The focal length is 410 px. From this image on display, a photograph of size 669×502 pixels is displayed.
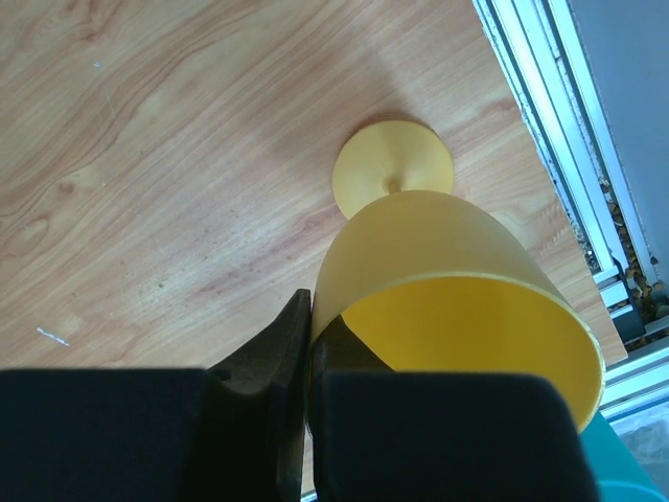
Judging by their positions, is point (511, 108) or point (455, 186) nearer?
point (511, 108)

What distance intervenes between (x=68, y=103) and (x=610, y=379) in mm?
465

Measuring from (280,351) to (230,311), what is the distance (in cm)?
23.5

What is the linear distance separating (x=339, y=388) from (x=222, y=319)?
0.300m

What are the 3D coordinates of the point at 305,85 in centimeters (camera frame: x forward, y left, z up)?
(23.3, 1.5, 9.4)

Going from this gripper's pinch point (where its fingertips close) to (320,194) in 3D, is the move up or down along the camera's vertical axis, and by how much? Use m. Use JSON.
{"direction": "up", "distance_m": 0.055}

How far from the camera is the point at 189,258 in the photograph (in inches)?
11.38

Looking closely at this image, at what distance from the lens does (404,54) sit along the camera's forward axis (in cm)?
22.6

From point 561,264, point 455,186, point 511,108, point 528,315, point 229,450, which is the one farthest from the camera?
point 561,264

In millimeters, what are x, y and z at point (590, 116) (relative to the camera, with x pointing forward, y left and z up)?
(291, -187, 95)

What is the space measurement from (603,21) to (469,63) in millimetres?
84

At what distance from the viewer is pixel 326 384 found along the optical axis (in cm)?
3.4

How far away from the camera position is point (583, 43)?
0.264m

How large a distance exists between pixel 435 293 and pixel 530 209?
0.140m

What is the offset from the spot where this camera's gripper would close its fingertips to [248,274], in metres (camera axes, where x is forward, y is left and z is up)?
(0.147, 0.054, 0.000)

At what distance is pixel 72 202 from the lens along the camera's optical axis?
266 mm

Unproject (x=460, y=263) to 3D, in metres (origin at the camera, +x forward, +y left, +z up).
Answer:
(0.101, -0.032, -0.004)

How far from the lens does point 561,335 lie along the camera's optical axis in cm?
12.0

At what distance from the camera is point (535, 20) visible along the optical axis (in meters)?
0.255

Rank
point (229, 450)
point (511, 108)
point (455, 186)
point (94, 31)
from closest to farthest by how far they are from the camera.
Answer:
1. point (229, 450)
2. point (94, 31)
3. point (511, 108)
4. point (455, 186)

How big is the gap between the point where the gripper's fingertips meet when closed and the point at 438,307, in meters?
0.058

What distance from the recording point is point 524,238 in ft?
0.937

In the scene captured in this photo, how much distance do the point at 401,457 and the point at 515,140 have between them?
26.1cm

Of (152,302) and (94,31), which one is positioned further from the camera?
(152,302)

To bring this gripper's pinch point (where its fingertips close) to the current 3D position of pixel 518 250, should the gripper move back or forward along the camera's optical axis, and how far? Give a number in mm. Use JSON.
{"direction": "back", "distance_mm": 30}

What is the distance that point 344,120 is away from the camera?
24.3 centimetres
